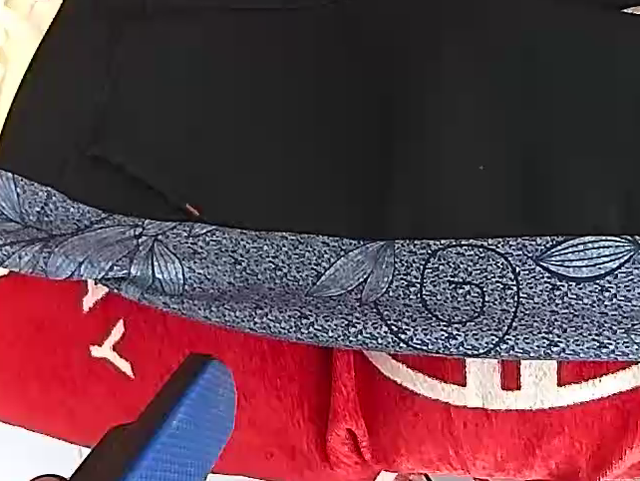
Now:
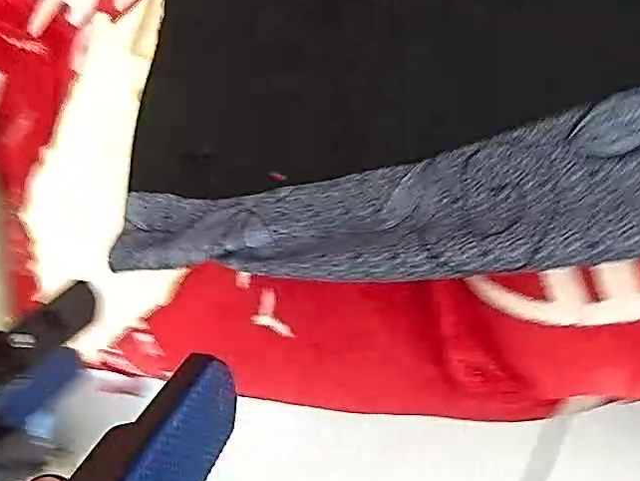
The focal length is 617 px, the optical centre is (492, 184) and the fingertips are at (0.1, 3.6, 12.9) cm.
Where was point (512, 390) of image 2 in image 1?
[379, 461]
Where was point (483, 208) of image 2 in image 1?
[442, 297]
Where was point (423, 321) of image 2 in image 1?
[308, 386]
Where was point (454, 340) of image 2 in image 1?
[343, 409]
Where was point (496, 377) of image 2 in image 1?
[365, 449]
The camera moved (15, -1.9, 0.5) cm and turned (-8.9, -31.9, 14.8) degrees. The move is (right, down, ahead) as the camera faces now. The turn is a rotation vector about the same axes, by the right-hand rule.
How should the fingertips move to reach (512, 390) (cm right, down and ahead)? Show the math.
Same point in image 1: (379, 461)
Lens distortion: large, but it mostly cancels out here
With the camera's turn undone = (379, 461) rotated by (8.9, 31.9, -14.8) degrees = (796, 343)
Disparity in x = 796 - 512 = 284 px
Pixels from centre = 796 - 492 = 304 px
Depth = (focal length * move right - pixels from centre * move ahead) / disparity = (617 * 15 - 304 * 0.5) / 284 = (9255 - 152) / 284 = 9103 / 284 = 32.1 cm
Right of the camera ≈ 1.1 cm
Down from the camera ≈ 11.2 cm
Offset = (right, down, depth) - fingertips = (1.1, 11.2, 32.1) - (0.1, 3.6, 12.9) = (1.0, 7.6, 19.2) cm
Between the fingers? no
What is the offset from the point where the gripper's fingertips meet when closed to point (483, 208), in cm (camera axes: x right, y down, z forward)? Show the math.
Same point in image 1: (442, 297)
Lens distortion: small
With the camera's turn undone = (442, 297) rotated by (8.9, 31.9, -14.8) degrees = (827, 168)
Disparity in x = 827 - 483 = 344 px
Pixels from centre = 827 - 492 = 335 px
Depth = (focal length * move right - pixels from centre * move ahead) / disparity = (617 * 15 - 335 * 0.5) / 344 = (9255 - 167.5) / 344 = 9087.5 / 344 = 26.4 cm
Right of the camera = (x - centre x) * depth / focal length = (483 - 492) * 26.4 / 617 = -0.4 cm
Down from the camera = (y - centre y) * depth / focal length = (208 - 184) * 26.4 / 617 = 1.0 cm
Offset = (right, down, depth) - fingertips = (-0.4, 1.0, 26.4) - (0.1, 3.6, 12.9) = (-0.5, -2.6, 13.5) cm
Between the fingers? no
